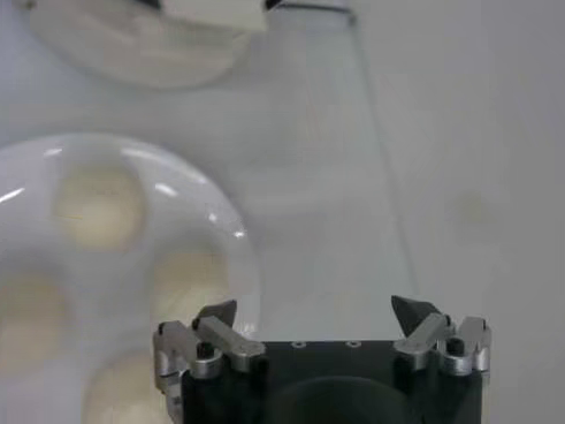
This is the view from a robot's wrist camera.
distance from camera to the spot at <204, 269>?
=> 0.424 meters
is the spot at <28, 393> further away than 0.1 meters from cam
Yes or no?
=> yes
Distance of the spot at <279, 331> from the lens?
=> 0.457 meters
